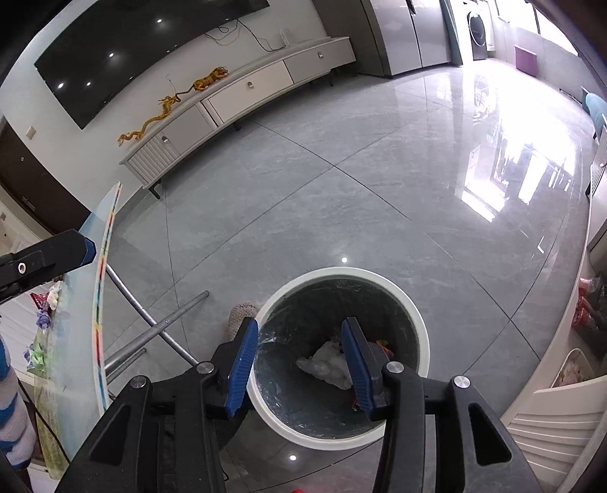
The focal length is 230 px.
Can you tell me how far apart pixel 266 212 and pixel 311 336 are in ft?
1.833

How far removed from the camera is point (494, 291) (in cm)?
43.9

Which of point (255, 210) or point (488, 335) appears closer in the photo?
point (488, 335)

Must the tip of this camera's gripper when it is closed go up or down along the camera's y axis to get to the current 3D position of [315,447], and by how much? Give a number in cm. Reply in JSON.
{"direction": "down", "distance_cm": 18.1}

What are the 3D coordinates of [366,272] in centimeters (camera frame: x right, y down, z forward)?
(9.2, 1.1, 31.4)

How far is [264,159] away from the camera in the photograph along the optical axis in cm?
107.0

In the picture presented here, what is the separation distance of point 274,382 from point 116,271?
4.614 feet

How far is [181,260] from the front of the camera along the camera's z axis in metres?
0.908

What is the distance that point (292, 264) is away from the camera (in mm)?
692

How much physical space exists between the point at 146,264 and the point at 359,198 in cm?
105.4

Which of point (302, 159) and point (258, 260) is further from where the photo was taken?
point (302, 159)

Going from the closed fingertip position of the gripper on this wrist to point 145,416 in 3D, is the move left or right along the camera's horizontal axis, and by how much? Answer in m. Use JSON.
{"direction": "left", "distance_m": 0.049}

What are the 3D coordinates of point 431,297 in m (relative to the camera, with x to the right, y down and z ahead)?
(0.322, 0.081, 0.502)

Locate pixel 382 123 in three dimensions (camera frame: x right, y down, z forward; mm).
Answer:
(398, -679, 923)

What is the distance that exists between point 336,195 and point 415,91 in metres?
1.052

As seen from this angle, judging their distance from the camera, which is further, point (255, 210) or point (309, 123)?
point (309, 123)

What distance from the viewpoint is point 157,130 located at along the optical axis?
1050mm

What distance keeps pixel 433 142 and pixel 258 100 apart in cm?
112.4

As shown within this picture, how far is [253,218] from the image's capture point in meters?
0.862

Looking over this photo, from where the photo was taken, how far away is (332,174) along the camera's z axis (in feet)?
2.754

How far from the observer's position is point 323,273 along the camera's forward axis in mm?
336

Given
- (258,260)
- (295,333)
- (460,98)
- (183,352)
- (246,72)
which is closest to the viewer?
(295,333)

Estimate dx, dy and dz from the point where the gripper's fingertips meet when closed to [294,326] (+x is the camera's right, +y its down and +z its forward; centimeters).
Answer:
(-0.9, 6.9, 25.5)

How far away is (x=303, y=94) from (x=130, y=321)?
184.0 centimetres

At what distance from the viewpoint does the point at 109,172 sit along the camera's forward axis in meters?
1.226

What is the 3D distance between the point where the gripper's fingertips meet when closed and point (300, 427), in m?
0.217

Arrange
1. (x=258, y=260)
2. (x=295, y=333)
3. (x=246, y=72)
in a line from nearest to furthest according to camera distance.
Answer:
(x=295, y=333)
(x=258, y=260)
(x=246, y=72)
